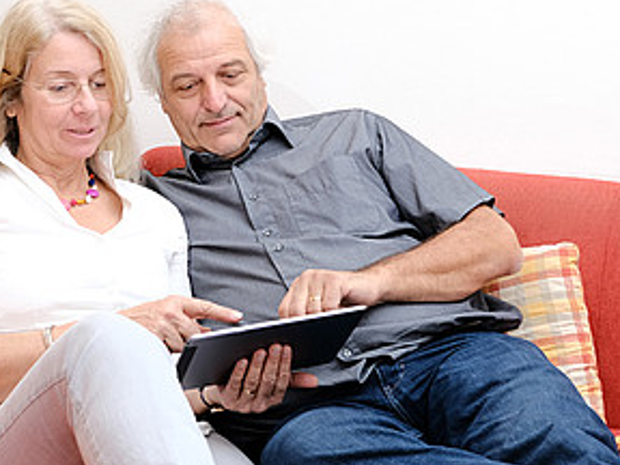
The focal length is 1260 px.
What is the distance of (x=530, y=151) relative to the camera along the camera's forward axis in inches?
104

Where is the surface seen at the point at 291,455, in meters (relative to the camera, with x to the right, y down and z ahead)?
(-0.03, 0.33, 1.87)

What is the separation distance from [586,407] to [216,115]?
84 centimetres

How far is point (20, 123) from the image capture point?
2166mm

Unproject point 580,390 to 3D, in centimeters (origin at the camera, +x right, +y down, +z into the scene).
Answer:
(47, 28, 222)

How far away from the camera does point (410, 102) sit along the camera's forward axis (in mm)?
2684

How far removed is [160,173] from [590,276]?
2.97 ft

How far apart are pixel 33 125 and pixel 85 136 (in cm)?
9

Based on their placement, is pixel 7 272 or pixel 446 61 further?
pixel 446 61

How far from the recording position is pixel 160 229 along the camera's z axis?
7.18 ft

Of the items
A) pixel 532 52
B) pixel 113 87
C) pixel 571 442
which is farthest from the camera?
pixel 532 52

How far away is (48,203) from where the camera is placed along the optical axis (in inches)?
82.1

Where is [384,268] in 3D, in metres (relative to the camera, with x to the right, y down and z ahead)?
(0.13, 0.06, 2.13)

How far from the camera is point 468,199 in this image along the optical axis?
225 centimetres

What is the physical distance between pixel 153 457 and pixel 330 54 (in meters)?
1.39

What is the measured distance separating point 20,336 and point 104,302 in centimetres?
19

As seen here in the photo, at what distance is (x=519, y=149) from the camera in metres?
2.65

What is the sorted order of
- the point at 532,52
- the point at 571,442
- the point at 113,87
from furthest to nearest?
1. the point at 532,52
2. the point at 113,87
3. the point at 571,442

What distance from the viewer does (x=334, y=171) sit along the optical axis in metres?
2.29

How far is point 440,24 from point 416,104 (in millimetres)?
176

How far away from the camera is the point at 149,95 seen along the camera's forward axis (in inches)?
107

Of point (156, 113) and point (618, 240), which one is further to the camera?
point (156, 113)

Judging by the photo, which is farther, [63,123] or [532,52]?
[532,52]
